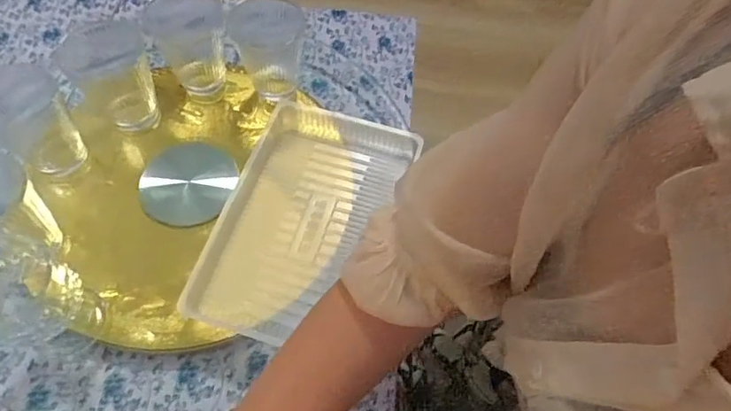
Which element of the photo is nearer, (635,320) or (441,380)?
(635,320)

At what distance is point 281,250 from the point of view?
1.511ft

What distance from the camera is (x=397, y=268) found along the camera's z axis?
0.311m

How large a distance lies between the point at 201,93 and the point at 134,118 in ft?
0.259

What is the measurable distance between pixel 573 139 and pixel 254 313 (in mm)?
305

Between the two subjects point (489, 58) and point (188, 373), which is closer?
point (188, 373)

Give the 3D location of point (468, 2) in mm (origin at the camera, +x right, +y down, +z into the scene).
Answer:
(327, -645, 1589)

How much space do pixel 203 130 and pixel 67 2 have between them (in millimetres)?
316

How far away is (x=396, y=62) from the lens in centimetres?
64.4

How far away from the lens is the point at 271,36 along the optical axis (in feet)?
2.158

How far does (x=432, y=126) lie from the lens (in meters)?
1.429

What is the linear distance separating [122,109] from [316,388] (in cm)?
41.0

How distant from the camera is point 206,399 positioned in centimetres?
42.8

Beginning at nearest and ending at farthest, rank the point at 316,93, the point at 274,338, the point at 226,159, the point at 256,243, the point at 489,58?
1. the point at 274,338
2. the point at 256,243
3. the point at 226,159
4. the point at 316,93
5. the point at 489,58

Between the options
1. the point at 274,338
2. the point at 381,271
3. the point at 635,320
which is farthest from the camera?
the point at 274,338

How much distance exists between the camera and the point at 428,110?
1.421 meters

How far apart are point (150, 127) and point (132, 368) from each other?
0.250 meters

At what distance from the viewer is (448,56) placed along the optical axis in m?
1.502

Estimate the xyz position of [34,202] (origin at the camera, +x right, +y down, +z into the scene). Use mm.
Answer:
(-288, -3, 435)

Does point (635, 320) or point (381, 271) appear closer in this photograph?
point (635, 320)

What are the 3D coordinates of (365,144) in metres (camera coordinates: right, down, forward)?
(0.000, -0.065, 0.540)

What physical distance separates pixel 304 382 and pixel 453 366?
0.169 meters

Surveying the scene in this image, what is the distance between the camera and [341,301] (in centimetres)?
31.8
